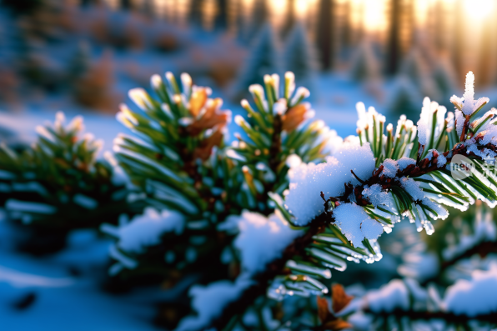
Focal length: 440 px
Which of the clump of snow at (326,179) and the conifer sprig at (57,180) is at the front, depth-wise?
the clump of snow

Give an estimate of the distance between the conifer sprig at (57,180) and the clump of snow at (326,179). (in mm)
approx. 254mm

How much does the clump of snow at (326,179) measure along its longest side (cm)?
approx. 5.0cm

